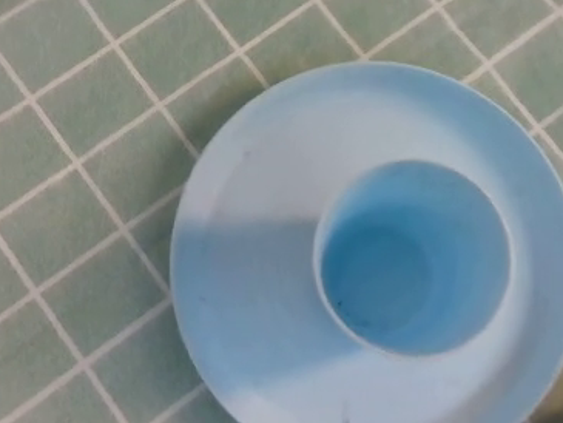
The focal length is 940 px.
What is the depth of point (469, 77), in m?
0.514
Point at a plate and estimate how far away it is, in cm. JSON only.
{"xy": [241, 250], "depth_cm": 47.5}
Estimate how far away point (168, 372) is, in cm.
46.8
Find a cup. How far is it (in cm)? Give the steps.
Position in the image: (411, 260)
Edges: (350, 188), (479, 331)
Apparent span = sqrt((479 - 350)^2 + (331 - 188)^2) = 193 px
Actual span: about 9.2 cm
Depth = focal length * actual span / apparent span = 940 * 9.2 / 193 = 44.8 cm
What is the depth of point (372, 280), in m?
0.466
